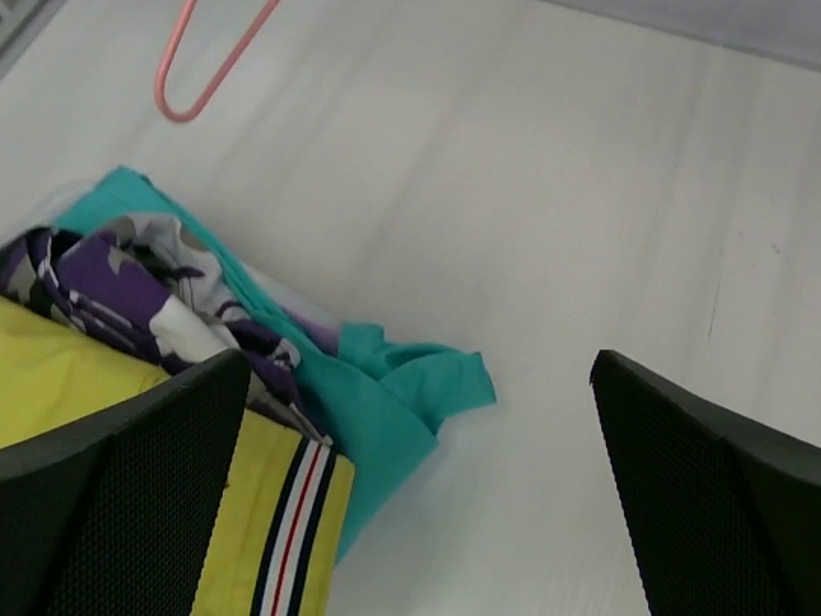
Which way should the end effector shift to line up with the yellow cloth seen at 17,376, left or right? left
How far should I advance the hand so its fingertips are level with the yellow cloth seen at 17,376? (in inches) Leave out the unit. 3.0
